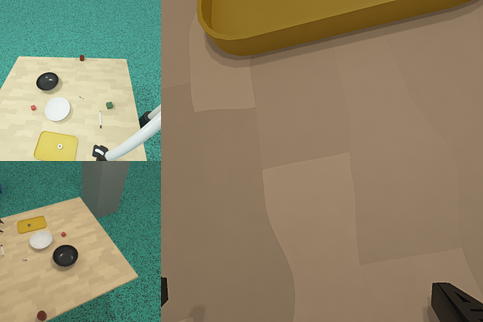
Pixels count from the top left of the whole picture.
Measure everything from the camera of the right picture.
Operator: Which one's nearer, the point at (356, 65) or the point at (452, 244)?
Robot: the point at (452, 244)
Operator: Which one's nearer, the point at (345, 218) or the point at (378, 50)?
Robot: the point at (345, 218)
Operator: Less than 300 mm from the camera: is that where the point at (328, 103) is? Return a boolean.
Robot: true
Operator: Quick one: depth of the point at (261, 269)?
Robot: around 119 mm
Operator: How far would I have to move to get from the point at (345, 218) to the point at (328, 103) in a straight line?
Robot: around 57 mm
